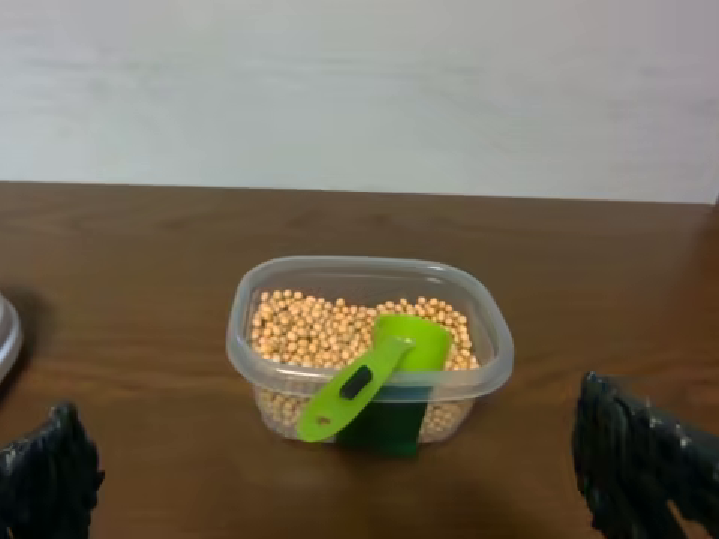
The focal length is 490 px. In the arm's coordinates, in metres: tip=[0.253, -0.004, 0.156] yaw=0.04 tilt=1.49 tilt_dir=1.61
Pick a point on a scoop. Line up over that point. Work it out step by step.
Scoop: pixel (391, 352)
Where the gripper would land: below the picture
Error right in the picture ~ 0.043 m
Error up in the picture ~ 0.133 m
Picture right, in the arm's axes = (cos(yaw), sin(yaw)) = (cos(0.04), sin(0.04)) = (0.999, 0.040)
Picture up, in the arm's axes = (-sin(yaw), cos(yaw)) = (-0.040, 0.999)
Move = error right * picture right + error up * picture up = 0.043 * (0.999, 0.040) + 0.133 * (-0.040, 0.999) = (0.038, 0.135) m
New position = tip + move = (0.253, -0.004) + (0.038, 0.135) = (0.291, 0.131) m
Distance to move = sqrt(0.038**2 + 0.135**2) = 0.140 m
Lined up already (within 0.02 m)? 0.140 >= 0.02, so no
